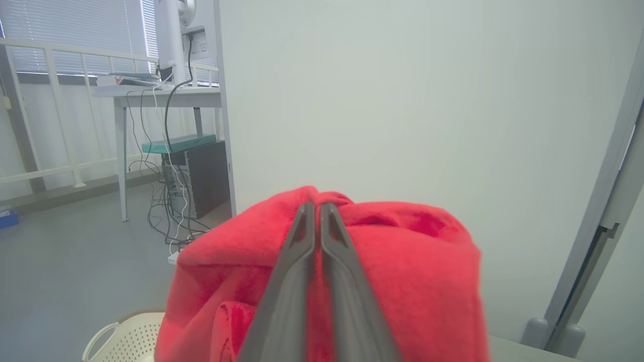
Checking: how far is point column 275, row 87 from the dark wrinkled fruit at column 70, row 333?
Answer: I don't see the dark wrinkled fruit anywhere in the frame.
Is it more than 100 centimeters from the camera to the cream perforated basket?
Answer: no
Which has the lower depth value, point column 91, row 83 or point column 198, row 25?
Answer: It looks like point column 198, row 25 is nearer.
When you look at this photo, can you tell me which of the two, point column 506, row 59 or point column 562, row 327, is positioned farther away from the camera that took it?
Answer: That would be point column 562, row 327.
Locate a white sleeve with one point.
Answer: I'd need a view that shows the white sleeve, and this one doesn't.
